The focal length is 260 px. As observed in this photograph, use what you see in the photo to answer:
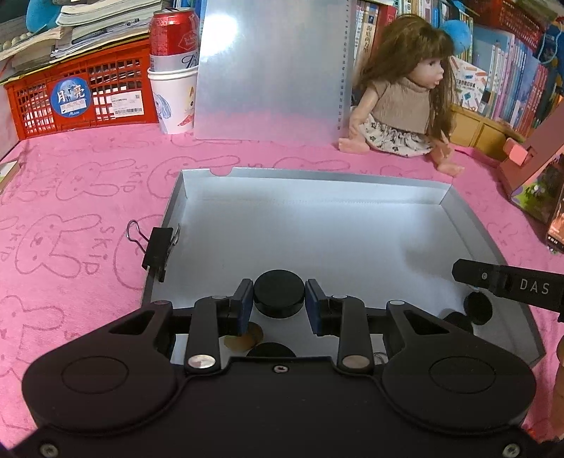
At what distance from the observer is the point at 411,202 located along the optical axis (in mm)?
273

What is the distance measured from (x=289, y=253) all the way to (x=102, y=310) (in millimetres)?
153

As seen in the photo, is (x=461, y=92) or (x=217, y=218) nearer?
(x=217, y=218)

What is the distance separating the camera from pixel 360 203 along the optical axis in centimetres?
26.1

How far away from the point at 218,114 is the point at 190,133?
53 millimetres

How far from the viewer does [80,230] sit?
199mm

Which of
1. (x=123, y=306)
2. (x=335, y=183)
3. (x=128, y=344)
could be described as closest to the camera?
(x=128, y=344)

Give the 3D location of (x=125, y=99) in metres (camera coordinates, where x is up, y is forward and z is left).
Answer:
(0.199, 0.340, 0.253)

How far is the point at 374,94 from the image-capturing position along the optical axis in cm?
34.6

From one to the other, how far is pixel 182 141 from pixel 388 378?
1.165 ft

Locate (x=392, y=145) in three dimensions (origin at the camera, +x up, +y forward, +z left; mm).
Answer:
(118, 369, -172)

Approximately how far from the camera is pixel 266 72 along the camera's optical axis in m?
0.322

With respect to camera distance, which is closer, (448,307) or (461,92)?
(448,307)

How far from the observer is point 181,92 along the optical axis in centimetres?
30.4

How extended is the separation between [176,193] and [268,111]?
0.651ft

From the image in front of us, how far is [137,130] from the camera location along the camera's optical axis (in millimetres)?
347

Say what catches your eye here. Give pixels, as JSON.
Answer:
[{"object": "black puck", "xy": [279, 292]}]

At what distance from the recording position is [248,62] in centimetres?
31.1
